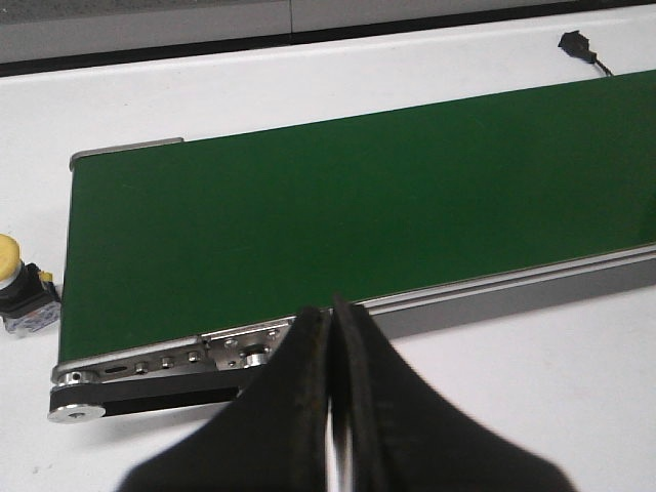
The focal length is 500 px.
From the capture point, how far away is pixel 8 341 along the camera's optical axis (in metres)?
0.356

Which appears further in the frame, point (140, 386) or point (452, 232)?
point (452, 232)

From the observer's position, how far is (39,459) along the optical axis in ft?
1.024

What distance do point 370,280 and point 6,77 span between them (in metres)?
0.437

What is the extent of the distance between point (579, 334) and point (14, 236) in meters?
0.436

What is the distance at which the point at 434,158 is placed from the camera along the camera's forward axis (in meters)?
0.359

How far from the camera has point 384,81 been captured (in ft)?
1.667

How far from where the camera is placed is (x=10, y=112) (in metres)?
0.476

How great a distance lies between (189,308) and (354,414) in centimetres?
23.8

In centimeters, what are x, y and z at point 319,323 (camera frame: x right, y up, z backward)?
(-0.2, -2.0, -10.0)

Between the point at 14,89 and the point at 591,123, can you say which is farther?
the point at 14,89

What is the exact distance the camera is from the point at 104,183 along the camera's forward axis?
0.345 m

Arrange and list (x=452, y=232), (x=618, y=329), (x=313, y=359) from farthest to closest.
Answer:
(x=618, y=329), (x=452, y=232), (x=313, y=359)

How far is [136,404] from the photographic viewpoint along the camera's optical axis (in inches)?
11.07

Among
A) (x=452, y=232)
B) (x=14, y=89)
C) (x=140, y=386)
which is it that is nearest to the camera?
(x=140, y=386)

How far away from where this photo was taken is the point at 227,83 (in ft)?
1.650

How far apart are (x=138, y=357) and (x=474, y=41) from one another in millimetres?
460

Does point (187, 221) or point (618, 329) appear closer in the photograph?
point (187, 221)

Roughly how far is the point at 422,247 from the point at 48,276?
10.01 inches

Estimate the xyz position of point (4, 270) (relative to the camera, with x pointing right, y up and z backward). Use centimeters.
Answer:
(-19.5, -2.8, -30.4)

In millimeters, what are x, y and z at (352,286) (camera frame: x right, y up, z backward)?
(14, -38, -303)

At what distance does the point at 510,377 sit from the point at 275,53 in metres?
0.384

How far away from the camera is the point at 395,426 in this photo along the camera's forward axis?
0.064 metres
